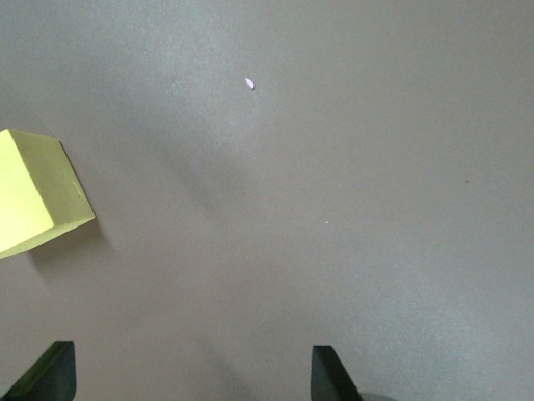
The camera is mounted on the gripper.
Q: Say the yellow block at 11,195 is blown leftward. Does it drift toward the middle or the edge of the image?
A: the edge
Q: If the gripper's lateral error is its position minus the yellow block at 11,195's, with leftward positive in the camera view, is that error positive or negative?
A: negative
